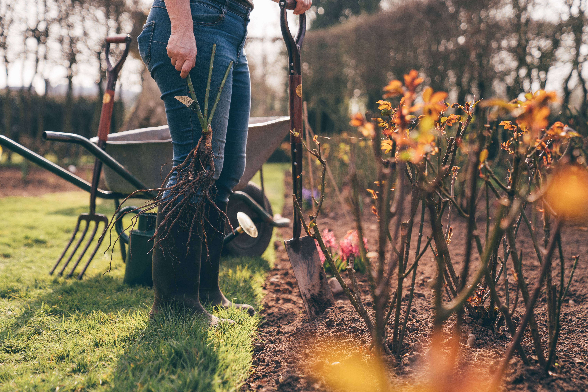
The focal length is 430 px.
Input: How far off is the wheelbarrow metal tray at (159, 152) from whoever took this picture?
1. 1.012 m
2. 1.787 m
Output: 2. 1.787 m
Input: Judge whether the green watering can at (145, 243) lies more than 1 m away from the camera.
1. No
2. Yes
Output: 2. Yes
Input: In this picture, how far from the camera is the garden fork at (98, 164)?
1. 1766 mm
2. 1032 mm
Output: 1. 1766 mm
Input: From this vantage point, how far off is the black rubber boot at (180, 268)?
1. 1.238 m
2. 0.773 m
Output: 1. 1.238 m
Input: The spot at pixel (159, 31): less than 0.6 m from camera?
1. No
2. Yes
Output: 1. No
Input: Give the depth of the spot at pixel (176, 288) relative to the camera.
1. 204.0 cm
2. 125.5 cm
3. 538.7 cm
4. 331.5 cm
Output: 2. 125.5 cm
